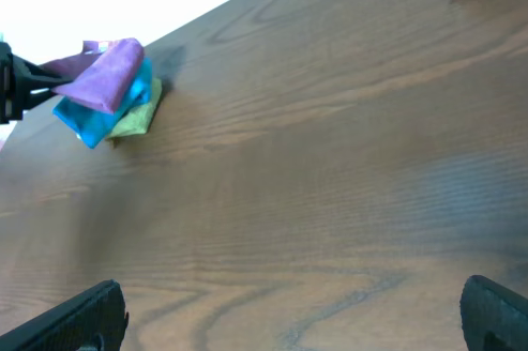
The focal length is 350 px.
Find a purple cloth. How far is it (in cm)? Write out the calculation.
Position in the image: (102, 72)
Endpoints: (73, 101), (103, 42)
Apparent size = √((103 - 73)² + (101 - 42)²) = 66 px
True size ≈ 10.1 cm
Depth = focal length × true size / apparent size = 350 × 10.1 / 66 = 53.6 cm
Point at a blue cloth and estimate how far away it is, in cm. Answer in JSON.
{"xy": [92, 124], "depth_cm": 54.1}
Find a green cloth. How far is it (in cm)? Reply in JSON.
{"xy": [133, 124], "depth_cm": 54.2}
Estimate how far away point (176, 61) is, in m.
0.620
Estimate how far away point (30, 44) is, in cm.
79.3
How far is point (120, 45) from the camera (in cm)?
51.0
